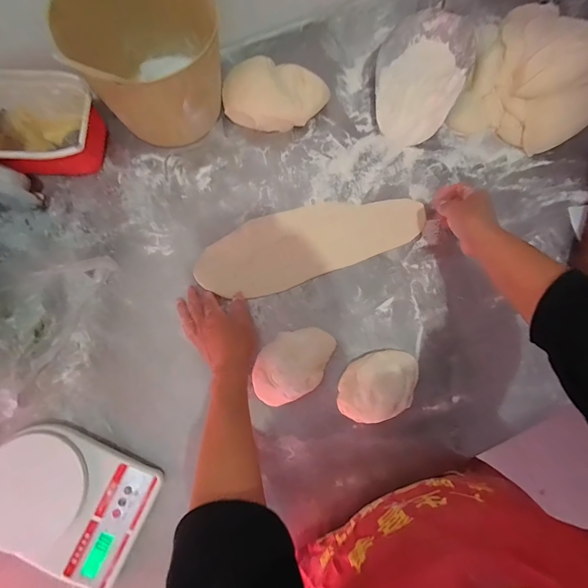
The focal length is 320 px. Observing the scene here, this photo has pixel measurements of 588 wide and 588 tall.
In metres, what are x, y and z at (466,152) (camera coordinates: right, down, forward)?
(0.297, -0.244, 0.555)

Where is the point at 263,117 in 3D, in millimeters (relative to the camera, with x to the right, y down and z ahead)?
(-51, -293, 535)

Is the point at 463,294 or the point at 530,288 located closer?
the point at 530,288

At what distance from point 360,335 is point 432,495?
0.218m

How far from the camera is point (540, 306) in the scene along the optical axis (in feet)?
1.144

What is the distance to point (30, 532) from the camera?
0.412 meters

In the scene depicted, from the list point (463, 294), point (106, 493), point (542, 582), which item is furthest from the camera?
point (463, 294)

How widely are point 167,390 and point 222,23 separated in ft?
1.987

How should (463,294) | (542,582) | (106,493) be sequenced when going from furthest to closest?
(463,294), (106,493), (542,582)

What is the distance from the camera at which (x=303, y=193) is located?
531 millimetres

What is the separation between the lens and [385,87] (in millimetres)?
553

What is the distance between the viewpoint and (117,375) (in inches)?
18.93

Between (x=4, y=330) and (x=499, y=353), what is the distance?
0.699m

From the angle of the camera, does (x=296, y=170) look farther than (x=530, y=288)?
Yes

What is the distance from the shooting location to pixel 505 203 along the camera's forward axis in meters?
0.545

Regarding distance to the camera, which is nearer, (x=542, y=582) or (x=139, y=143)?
(x=542, y=582)

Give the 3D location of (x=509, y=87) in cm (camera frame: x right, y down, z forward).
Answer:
(34.9, -33.5, 52.1)

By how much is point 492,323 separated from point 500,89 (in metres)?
0.384

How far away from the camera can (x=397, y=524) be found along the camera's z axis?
1.122 feet

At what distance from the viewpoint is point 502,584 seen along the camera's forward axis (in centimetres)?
19.4

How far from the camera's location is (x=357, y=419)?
1.492 ft

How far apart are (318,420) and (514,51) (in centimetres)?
65.9

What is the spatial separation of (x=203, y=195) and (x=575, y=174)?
0.633m
